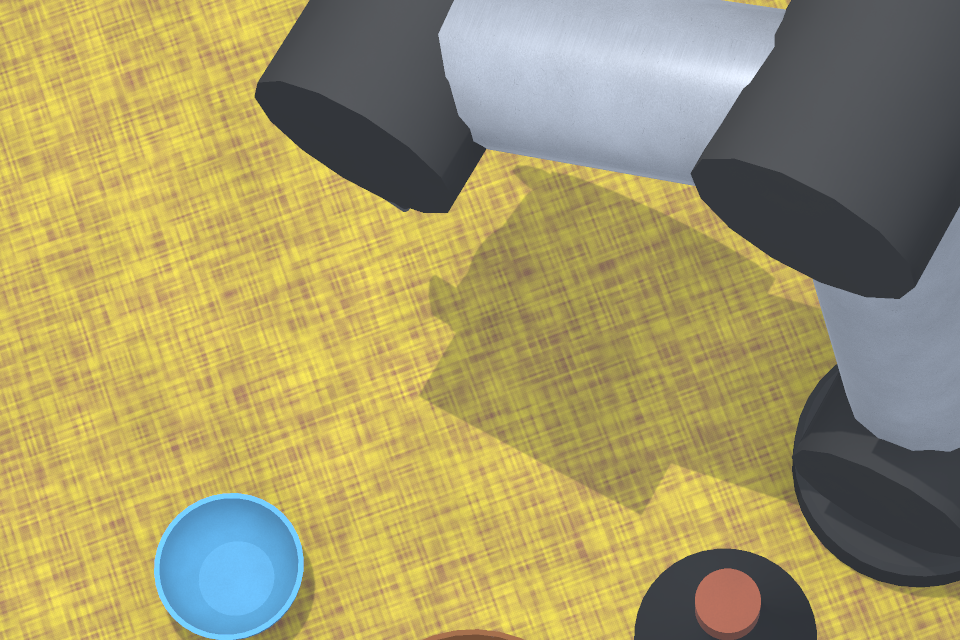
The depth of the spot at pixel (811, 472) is 1.5 metres.
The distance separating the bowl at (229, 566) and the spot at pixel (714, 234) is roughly 0.3 metres.
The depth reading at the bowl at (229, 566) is 1.7 metres.
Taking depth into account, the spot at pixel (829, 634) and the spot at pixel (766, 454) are 0.1 metres apart.
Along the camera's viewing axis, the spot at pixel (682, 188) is 1.7 metres out.
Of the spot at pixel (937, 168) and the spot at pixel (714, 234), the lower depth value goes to the spot at pixel (937, 168).
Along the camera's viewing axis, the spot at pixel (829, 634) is 1.6 metres out.
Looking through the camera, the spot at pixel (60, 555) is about 1.7 metres away.
